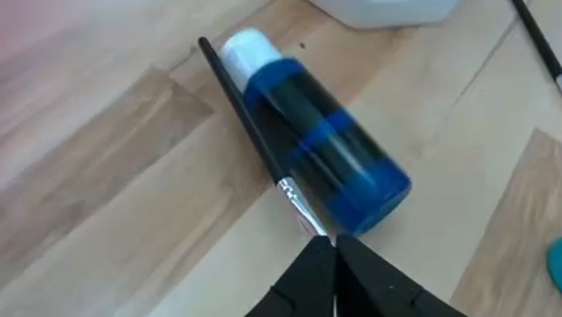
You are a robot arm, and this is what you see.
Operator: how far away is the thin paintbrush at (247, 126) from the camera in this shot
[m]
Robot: 0.181 metres, roughly.
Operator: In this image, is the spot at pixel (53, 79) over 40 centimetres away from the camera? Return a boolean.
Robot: false
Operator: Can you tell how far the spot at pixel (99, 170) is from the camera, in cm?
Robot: 17.3 centimetres from the camera.
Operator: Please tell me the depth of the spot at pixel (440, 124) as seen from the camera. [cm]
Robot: Looks like 22.1 centimetres.
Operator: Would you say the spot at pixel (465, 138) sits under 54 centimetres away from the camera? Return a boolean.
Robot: true
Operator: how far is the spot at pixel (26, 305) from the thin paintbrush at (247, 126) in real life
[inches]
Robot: About 4.0 inches.
